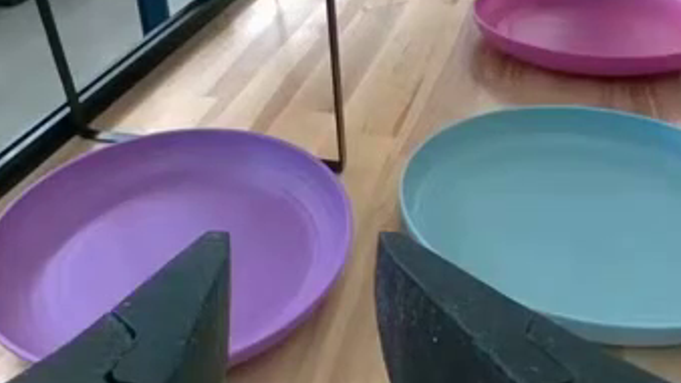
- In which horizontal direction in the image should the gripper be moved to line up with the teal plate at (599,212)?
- right
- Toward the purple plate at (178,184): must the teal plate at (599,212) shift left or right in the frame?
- left
